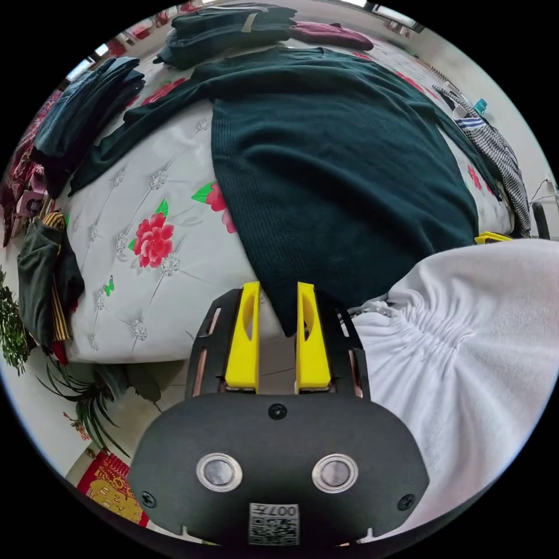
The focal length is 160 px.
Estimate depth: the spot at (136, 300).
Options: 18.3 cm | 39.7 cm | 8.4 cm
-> 18.3 cm
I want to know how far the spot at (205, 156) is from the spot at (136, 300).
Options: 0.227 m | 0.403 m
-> 0.227 m
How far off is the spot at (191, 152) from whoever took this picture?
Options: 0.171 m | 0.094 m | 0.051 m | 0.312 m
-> 0.171 m
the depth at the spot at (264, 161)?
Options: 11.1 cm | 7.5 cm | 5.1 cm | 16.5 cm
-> 16.5 cm
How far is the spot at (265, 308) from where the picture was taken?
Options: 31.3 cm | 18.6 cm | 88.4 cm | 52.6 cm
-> 18.6 cm
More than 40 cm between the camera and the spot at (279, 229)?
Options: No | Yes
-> No
